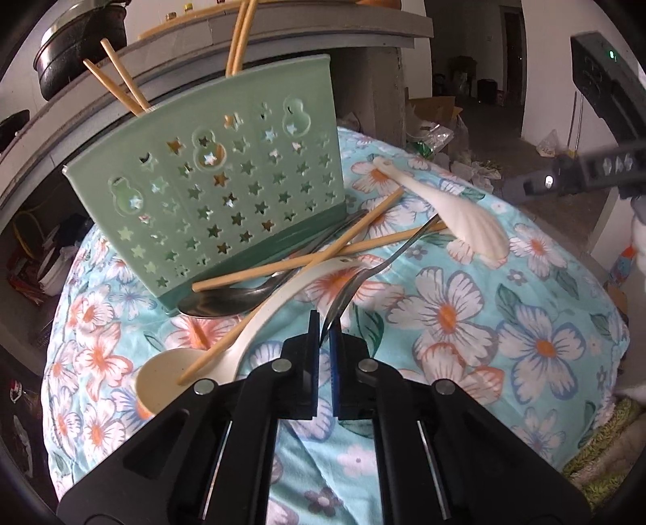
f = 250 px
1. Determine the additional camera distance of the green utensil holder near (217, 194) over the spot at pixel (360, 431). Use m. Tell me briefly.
Roughly 0.044 metres.
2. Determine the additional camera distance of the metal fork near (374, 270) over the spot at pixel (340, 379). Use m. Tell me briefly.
Roughly 0.091 metres.
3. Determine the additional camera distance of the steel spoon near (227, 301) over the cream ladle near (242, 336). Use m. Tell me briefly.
Roughly 0.027 metres.
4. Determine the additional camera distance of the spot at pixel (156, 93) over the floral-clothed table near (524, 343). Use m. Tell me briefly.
Roughly 0.188 metres.
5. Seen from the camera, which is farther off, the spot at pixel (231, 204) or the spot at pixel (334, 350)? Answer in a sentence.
The spot at pixel (231, 204) is farther.
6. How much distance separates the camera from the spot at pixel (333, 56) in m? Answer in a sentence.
It's 0.550 metres away.
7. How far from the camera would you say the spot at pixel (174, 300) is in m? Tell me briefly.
0.166 metres, roughly.
